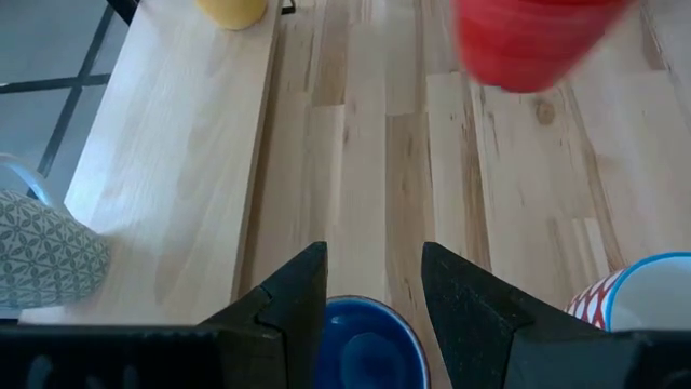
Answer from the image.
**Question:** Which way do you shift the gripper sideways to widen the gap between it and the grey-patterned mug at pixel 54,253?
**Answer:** right

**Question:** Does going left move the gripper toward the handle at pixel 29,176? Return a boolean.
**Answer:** true

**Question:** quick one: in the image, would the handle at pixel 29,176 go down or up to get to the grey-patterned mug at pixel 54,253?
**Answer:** down

